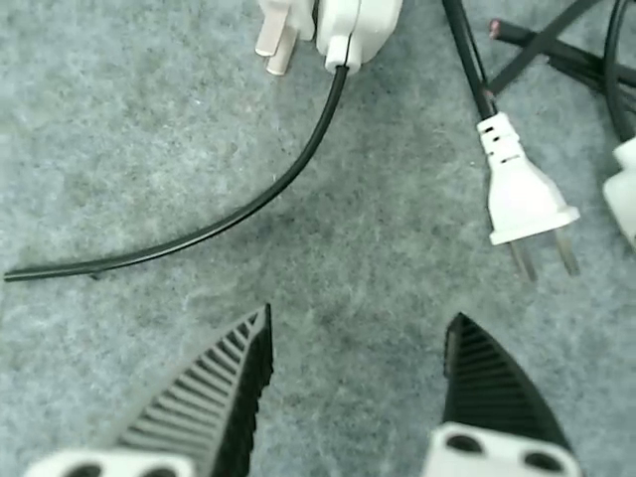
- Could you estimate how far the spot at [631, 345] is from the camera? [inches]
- 5.1 inches
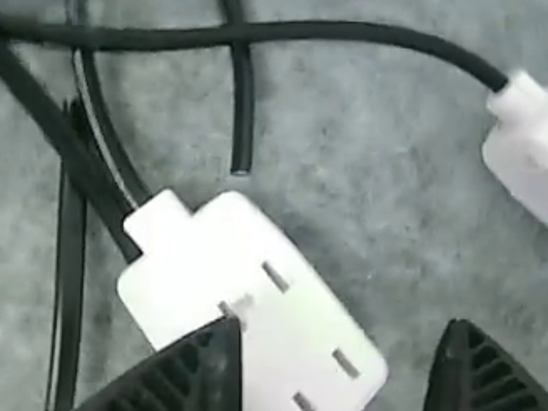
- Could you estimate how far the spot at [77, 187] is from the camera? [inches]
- 6.3 inches
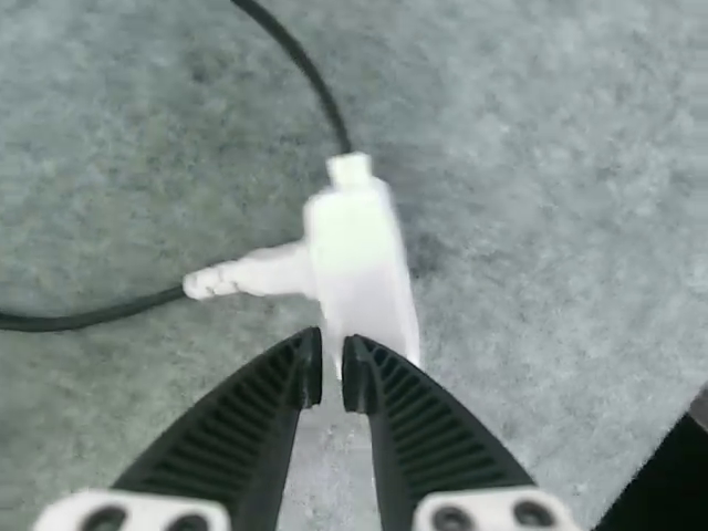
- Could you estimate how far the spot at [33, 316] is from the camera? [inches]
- 4.9 inches
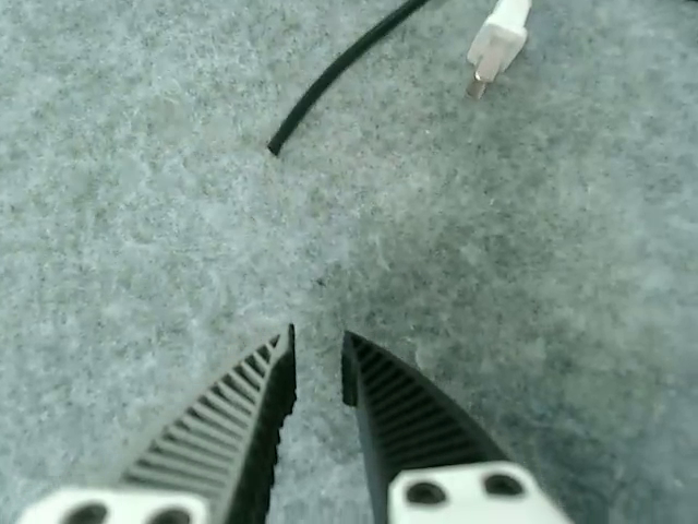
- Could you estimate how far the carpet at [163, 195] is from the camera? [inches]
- 6.2 inches
